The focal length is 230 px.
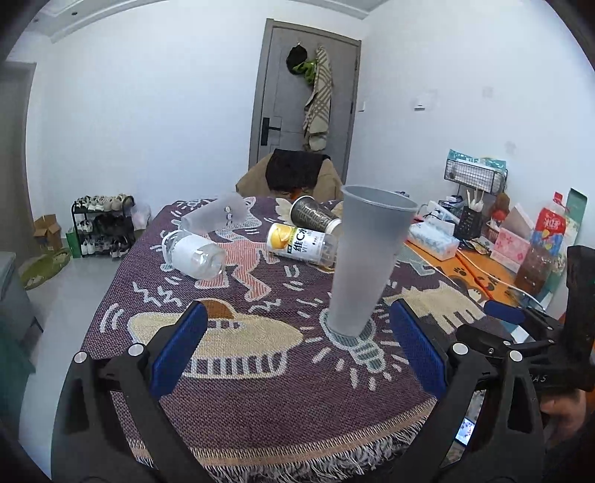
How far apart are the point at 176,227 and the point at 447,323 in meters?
0.619

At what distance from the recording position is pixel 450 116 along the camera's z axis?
898mm

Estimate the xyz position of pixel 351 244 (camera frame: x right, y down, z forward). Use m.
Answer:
(0.055, 0.007, 0.231)

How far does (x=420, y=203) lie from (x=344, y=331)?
1.199 meters

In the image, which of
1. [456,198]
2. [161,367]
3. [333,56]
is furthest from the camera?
[333,56]

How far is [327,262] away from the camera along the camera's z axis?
0.430 m

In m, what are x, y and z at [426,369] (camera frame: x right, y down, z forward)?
(0.051, 0.052, 0.069)

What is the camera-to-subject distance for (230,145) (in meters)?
1.709

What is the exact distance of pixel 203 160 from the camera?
1.690m

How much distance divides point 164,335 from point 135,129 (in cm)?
204.4

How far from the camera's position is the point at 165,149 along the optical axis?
154.5 cm

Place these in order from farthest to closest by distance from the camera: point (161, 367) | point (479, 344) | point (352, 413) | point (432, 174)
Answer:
point (432, 174) > point (352, 413) > point (479, 344) > point (161, 367)

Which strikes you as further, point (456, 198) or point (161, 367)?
point (456, 198)

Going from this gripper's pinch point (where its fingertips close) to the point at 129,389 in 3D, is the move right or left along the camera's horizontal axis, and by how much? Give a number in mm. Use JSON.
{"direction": "left", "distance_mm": 52}

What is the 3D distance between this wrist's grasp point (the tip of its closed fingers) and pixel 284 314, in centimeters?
19.8

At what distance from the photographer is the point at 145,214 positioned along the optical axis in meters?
1.635

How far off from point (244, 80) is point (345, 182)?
130.4cm

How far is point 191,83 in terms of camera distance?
1.377 meters

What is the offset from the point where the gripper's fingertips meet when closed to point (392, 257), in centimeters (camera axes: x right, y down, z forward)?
(10.1, -1.4, 9.8)

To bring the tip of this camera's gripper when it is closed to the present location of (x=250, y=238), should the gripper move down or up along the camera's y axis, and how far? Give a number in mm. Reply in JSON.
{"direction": "up", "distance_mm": 33}

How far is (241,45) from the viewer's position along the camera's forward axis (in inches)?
52.64

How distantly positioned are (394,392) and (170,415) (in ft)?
0.798

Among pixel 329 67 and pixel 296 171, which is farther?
pixel 329 67

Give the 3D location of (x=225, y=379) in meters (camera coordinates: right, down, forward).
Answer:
(-0.078, 0.154, 0.206)

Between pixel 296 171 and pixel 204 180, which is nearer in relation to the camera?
pixel 296 171

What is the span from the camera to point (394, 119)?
1.349 meters

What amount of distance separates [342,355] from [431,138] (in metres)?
1.297
